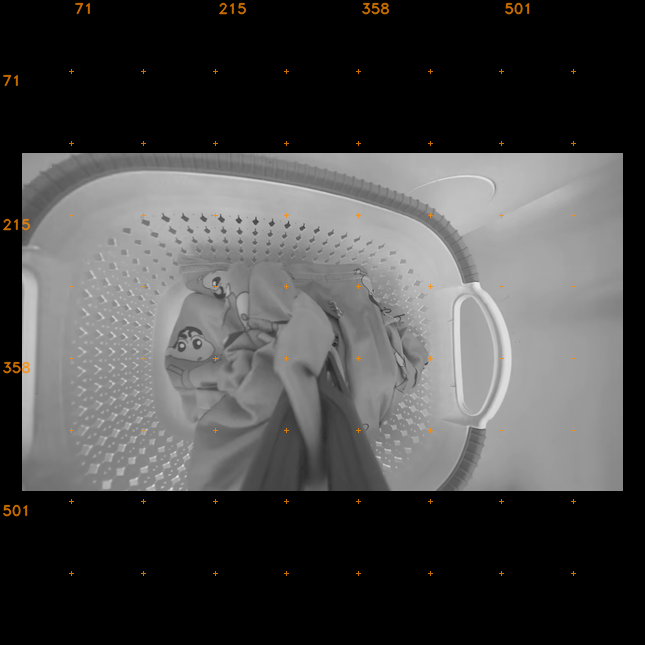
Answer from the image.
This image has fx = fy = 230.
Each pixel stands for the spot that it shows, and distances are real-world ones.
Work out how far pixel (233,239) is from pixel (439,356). 7.7 inches
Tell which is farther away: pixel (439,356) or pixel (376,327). pixel (439,356)
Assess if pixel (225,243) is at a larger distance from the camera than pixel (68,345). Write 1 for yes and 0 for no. 1
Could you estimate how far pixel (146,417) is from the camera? 7.9 inches
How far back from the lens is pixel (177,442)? 8.5 inches
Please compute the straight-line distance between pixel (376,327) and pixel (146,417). 8.4 inches
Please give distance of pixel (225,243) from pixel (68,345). 4.8 inches
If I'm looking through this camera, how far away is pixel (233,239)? 7.3 inches
